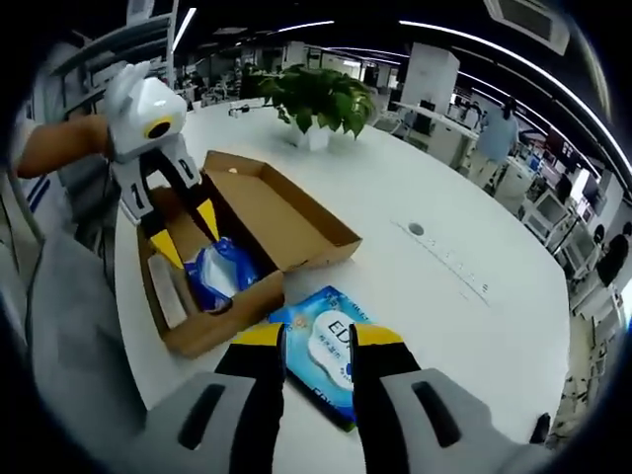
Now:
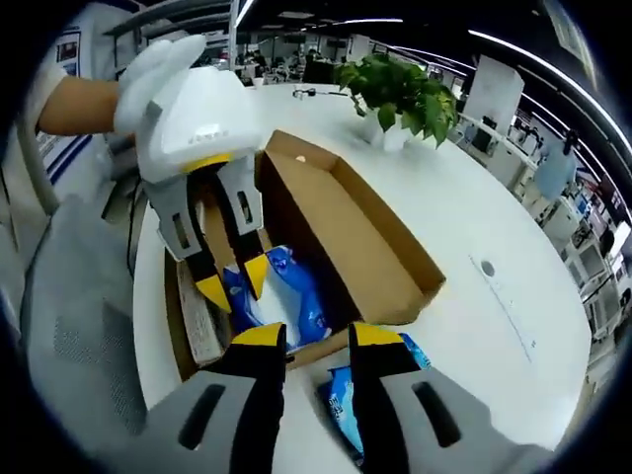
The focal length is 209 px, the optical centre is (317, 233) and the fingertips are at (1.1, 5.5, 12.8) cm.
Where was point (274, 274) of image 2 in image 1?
[217, 254]
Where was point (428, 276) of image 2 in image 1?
[343, 237]
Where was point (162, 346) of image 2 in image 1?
[145, 329]
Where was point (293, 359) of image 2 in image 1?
[234, 304]
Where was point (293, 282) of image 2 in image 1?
[232, 257]
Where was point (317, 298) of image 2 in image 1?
[251, 267]
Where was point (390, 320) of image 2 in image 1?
[298, 265]
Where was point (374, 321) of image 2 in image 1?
[286, 268]
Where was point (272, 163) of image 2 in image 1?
[209, 178]
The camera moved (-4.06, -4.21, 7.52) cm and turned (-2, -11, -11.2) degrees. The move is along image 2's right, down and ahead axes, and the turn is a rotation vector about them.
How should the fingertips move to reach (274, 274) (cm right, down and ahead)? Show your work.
In image 1: (217, 254)
Lens distortion: small
Corrected for the turn = (217, 254) rotated by (2, 11, 11.2) degrees = (261, 231)
Parallax in y = 231 - 274 = -43 px
Pixels from centre = 231 - 233 = -2 px
Depth = (focal length * move down - pixels from centre * move ahead) / parallax = (209 * (-4.21) - (-2) * 7.52) / (-43) = (-879.89 - (-15.04)) / (-43) = -864.85 / (-43) = 20.1 cm
Right of the camera: about -4.3 cm
Down from the camera: about 4.0 cm
From the fingertips = (right, down, depth) - fingertips = (-4.3, 4.0, 20.1) - (1.1, 5.5, 12.8) = (-5.4, -1.5, 7.3) cm
Is that point where the fingertips would close? no
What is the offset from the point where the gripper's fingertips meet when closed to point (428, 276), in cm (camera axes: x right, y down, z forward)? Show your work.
In image 1: (343, 237)
Lens distortion: too large to triangulate
Estimated depth: about 25.2 cm
Right of the camera: about 15.2 cm
Down from the camera: about 5.8 cm
From the fingertips = (right, down, depth) - fingertips = (15.2, 5.8, 25.2) - (1.1, 5.5, 12.8) = (14.1, 0.3, 12.4) cm
Is that point where the fingertips would close? no
